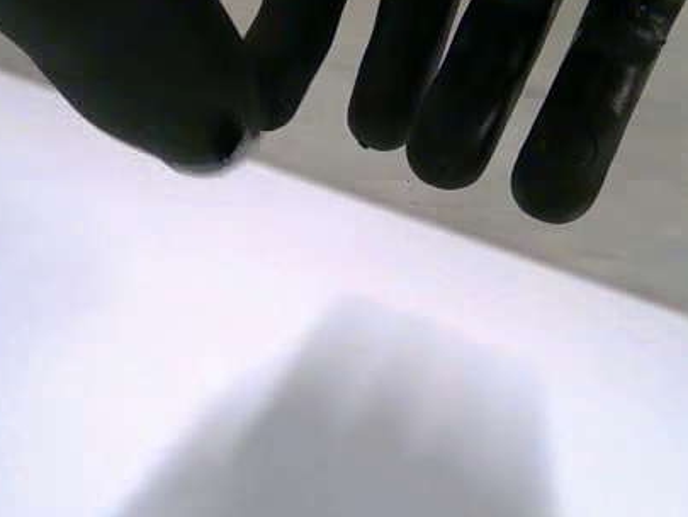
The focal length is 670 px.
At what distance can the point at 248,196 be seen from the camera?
39.9cm

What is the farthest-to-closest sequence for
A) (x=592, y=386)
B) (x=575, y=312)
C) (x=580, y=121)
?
1. (x=575, y=312)
2. (x=592, y=386)
3. (x=580, y=121)

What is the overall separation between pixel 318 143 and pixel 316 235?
0.128 m

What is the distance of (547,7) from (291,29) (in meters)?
0.048

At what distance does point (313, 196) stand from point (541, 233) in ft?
0.527

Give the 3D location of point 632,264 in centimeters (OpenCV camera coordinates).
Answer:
(19.8, 0.4, 45.7)

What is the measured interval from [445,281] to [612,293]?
0.500ft

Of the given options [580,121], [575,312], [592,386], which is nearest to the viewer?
[580,121]

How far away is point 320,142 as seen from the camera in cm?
47.8

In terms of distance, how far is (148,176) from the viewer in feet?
1.232

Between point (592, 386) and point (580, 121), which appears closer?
point (580, 121)

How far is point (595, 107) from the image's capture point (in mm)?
111

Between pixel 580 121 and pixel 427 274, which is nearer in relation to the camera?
pixel 580 121

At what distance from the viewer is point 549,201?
0.116 m

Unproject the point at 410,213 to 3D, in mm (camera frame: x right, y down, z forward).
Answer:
(48, -33, 480)

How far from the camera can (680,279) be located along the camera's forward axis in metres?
0.453

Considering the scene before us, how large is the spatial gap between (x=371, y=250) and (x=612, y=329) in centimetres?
14.4

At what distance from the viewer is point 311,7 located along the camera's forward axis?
126mm

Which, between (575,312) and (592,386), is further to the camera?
(575,312)

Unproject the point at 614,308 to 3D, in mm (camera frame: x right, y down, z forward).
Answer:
(169, 31, 420)

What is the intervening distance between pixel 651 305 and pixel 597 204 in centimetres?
7.8

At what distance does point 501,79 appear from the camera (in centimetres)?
11.9

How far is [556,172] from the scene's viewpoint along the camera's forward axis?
113 mm
